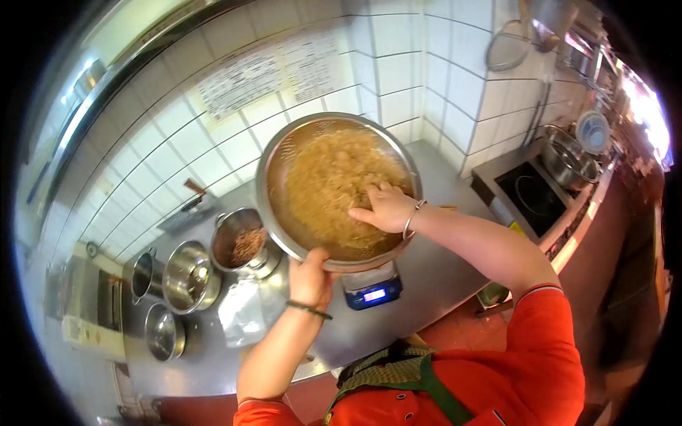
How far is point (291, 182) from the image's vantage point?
38.7 centimetres

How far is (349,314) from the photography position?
1.792ft

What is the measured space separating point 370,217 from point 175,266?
81.0 centimetres

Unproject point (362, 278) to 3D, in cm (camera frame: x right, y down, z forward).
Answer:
(4.0, 15.4, 56.0)

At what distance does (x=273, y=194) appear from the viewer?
356 millimetres

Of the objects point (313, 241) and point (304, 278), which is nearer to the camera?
point (304, 278)

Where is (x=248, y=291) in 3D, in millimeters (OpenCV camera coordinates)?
(-304, 218, 593)

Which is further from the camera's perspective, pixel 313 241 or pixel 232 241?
pixel 232 241

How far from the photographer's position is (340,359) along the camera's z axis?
0.516 metres

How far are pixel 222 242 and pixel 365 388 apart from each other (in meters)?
0.612

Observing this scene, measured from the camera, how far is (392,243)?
35.2cm

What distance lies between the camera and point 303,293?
10.51 inches

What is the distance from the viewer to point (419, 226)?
0.945ft

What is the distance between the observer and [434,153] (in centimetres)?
81.5

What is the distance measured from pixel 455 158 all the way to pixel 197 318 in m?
1.126

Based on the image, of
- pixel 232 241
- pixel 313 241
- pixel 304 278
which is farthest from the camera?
pixel 232 241

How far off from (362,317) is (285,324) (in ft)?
1.118

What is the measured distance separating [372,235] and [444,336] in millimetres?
1251

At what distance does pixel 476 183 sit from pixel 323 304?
2.668 feet

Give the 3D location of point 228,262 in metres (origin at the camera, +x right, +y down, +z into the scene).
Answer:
(-0.405, 0.142, 0.651)

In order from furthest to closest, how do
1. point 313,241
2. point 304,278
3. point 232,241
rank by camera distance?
point 232,241
point 313,241
point 304,278

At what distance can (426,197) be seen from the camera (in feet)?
2.715
